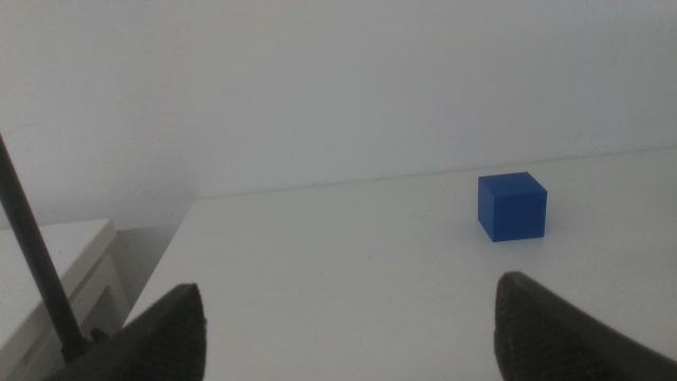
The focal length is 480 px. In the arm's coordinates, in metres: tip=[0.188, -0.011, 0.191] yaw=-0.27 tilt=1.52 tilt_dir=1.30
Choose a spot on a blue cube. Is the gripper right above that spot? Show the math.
Blue cube: pixel (511, 194)
Going straight down, the gripper lands: below the image
Error right in the image ≈ 0.152 m
Error up in the image ≈ 0.320 m
Image right, in the arm's axes = (cos(yaw), sin(yaw)) = (cos(-0.27), sin(-0.27)) = (0.964, -0.267)
Image up, in the arm's axes = (-sin(yaw), cos(yaw)) = (0.267, 0.964)
Move = error right × image right + error up × image up = 0.152 × (0.964, -0.267) + 0.320 × (0.267, 0.964) = (0.232, 0.268) m
Target = tip + move = (0.188, -0.011) + (0.232, 0.268) = (0.420, 0.257) m
Length of the move = √(0.232² + 0.268²) = 0.354 m
Lined up (within 0.02 m)? 0.354 ≥ 0.02, so no
